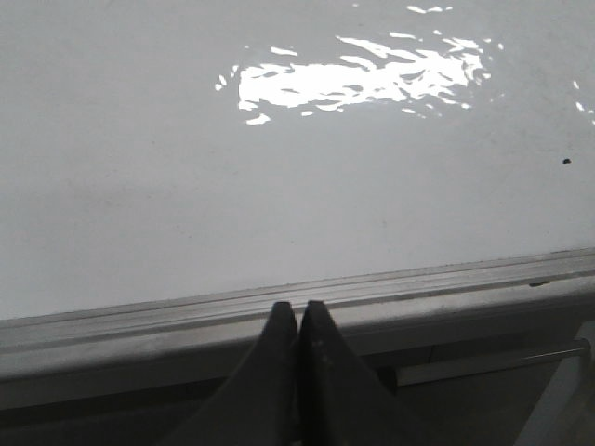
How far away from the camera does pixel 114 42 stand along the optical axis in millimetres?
194

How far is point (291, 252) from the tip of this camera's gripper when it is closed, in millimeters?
73

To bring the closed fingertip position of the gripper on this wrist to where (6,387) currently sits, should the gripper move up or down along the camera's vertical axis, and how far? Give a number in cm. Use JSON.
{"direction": "down", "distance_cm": 3.3}

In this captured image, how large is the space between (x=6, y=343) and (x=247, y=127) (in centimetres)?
12.2

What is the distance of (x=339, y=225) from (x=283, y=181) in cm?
3.0

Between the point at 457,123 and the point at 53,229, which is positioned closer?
the point at 53,229

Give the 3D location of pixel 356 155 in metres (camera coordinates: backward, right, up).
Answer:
(-0.197, 0.025, 0.021)

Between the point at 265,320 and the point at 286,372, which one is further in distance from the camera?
the point at 265,320

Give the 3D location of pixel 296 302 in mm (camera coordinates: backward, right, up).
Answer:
(-180, -1, -38)

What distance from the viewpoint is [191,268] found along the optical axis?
0.183m

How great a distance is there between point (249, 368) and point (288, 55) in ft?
0.500

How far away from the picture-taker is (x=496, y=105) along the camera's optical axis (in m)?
0.207

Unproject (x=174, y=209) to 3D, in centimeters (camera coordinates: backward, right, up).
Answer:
(-18.6, -5.0, -0.2)

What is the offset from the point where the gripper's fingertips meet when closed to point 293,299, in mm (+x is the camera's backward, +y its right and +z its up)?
(-64, -1, -4)

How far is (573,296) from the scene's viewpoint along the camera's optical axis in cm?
19.0

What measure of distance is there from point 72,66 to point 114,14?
2.8cm

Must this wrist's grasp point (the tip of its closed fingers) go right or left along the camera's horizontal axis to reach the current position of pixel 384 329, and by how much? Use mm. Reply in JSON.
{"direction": "right", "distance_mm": 34}

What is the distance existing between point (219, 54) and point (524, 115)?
13.8cm

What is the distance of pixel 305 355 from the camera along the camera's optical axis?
9.4cm

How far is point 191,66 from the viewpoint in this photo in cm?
19.6

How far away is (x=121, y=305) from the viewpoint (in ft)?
0.585

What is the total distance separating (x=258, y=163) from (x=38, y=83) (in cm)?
9.5

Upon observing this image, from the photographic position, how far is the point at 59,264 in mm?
179

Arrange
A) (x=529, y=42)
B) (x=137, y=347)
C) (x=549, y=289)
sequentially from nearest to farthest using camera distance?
(x=137, y=347)
(x=549, y=289)
(x=529, y=42)

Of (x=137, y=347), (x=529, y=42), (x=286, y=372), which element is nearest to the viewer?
(x=286, y=372)

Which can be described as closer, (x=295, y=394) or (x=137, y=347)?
(x=295, y=394)

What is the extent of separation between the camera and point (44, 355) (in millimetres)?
168
